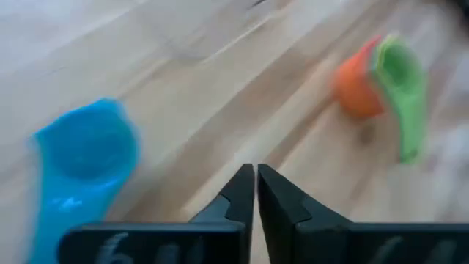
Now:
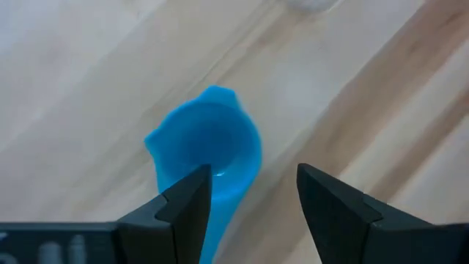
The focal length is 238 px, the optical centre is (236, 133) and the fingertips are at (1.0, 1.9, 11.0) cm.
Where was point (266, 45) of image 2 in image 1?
[157, 78]
